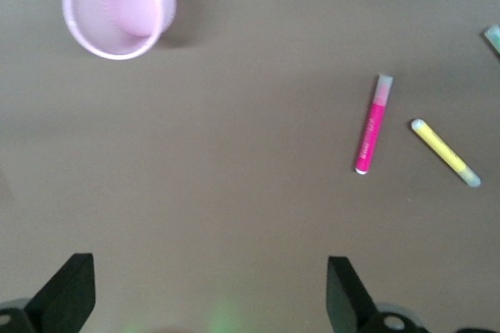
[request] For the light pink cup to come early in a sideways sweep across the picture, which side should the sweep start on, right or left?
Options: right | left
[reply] left
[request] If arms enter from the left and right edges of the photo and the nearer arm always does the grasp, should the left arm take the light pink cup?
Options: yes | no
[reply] yes
